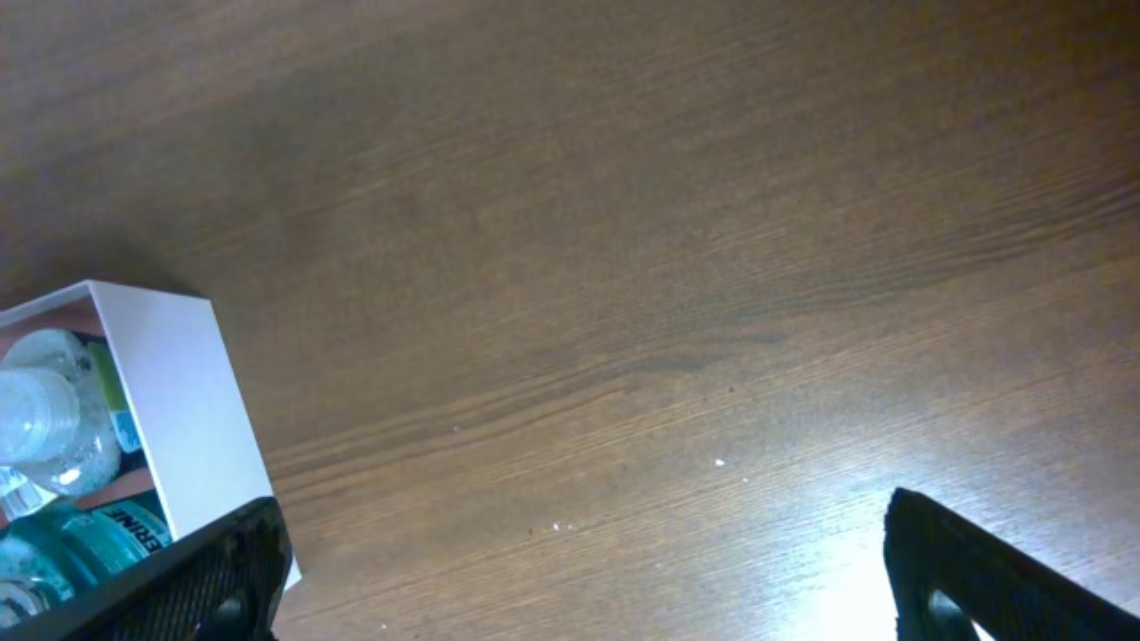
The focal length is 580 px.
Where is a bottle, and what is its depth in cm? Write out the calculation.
Location: (61, 438)
Edge pixels: (68, 332), (68, 494)
Size in pixels = 494 − 332 = 162 px
Real size ≈ 7.6 cm
Depth = focal length × real size ÷ size in pixels = 580 × 7.6 ÷ 162 = 27.2 cm
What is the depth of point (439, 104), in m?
0.381
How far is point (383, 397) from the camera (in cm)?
36.6
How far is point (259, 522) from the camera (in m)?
0.086
